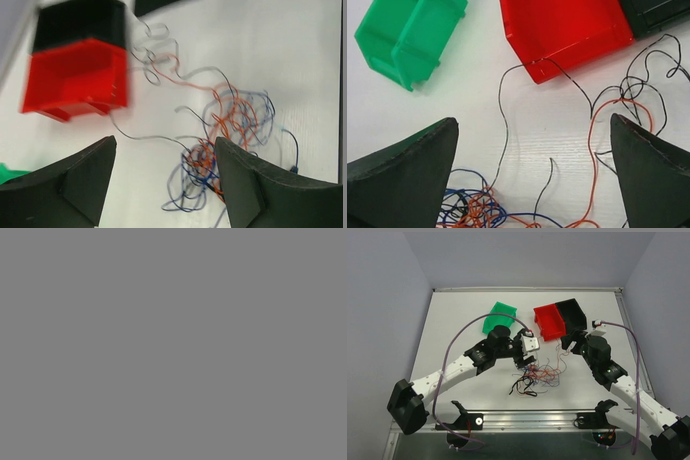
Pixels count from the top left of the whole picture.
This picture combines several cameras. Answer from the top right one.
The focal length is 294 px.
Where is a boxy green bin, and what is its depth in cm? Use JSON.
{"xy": [408, 23], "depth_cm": 40.3}
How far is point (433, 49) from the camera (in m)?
0.448
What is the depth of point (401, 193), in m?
0.090
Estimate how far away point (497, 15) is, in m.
0.442
